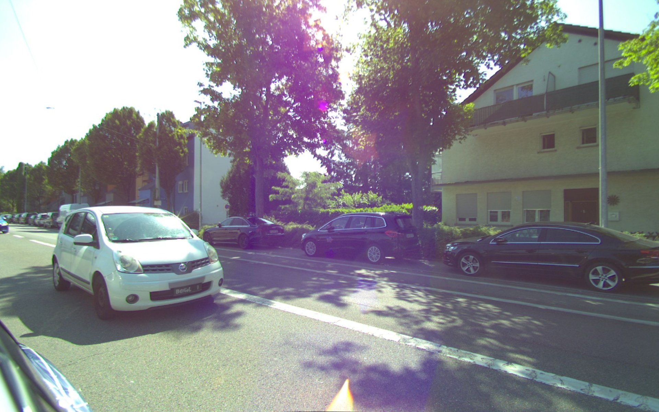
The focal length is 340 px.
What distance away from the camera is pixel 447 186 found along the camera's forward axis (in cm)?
1949

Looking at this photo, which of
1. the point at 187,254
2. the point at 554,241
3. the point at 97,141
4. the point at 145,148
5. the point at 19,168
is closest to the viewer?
the point at 187,254

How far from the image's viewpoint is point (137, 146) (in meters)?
38.2

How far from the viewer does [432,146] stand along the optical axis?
1275cm

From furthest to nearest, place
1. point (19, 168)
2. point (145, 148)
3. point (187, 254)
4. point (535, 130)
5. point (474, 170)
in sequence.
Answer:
1. point (19, 168)
2. point (145, 148)
3. point (474, 170)
4. point (535, 130)
5. point (187, 254)

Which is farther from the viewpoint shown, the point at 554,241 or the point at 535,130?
the point at 535,130

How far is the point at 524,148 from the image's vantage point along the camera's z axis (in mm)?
17313

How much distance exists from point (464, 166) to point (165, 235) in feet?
58.1

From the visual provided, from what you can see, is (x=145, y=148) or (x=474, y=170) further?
(x=145, y=148)

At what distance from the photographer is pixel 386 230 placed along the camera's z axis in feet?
34.4

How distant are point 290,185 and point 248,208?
356 cm

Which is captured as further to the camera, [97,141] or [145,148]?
[97,141]

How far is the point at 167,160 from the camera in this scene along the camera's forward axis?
1221 inches

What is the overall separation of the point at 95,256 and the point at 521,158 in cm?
1847

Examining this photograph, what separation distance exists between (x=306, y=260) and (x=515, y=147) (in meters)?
12.8

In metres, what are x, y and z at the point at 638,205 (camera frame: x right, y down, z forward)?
(12.86, 0.01, 14.02)

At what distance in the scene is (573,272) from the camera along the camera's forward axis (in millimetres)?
7438

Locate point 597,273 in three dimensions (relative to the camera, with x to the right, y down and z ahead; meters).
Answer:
(5.73, 1.40, 7.19)

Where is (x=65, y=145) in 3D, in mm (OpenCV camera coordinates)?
(-40217, -8903, 53154)

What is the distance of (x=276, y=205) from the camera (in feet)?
83.9

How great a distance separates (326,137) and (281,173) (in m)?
6.05

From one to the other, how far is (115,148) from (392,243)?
37.4 metres

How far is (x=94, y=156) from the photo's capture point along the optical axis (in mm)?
37314
